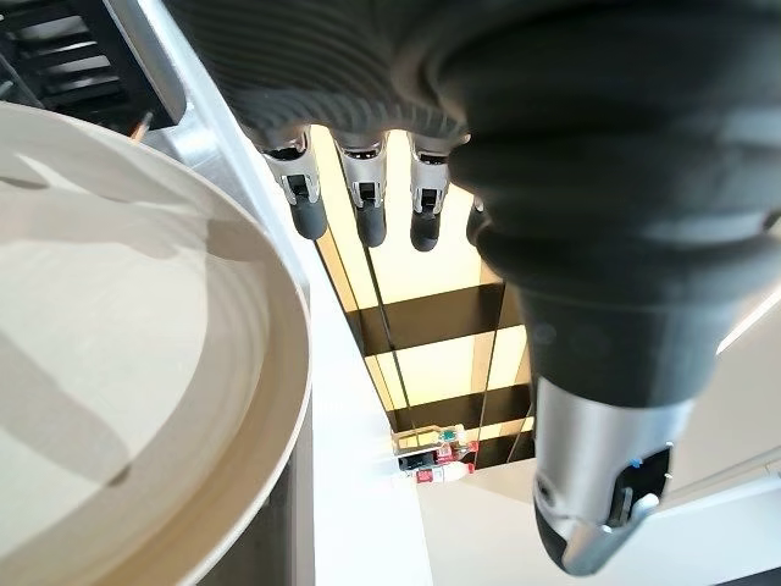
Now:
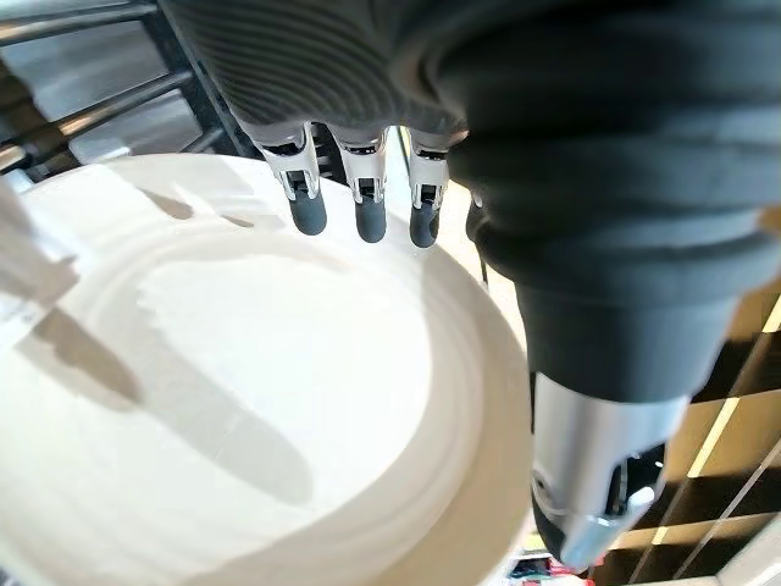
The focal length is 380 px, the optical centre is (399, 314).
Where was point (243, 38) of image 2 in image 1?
on the gripper
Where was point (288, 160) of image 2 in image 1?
on the gripper
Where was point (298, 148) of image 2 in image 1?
on the gripper
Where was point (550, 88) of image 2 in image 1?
on the gripper
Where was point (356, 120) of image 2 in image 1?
on the gripper
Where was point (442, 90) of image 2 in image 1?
on the gripper
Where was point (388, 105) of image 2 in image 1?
on the gripper
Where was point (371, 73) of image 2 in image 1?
on the gripper
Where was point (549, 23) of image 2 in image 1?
on the gripper
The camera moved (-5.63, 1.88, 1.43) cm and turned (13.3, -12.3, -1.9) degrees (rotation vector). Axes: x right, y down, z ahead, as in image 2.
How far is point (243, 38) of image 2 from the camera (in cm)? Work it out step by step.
Match in image 1: it moves with the camera, so can't triangulate
Estimated depth ≈ 6.5 cm
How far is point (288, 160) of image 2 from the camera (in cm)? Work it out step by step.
Match in image 1: it moves with the camera, so can't triangulate
Estimated depth ≈ 13.1 cm
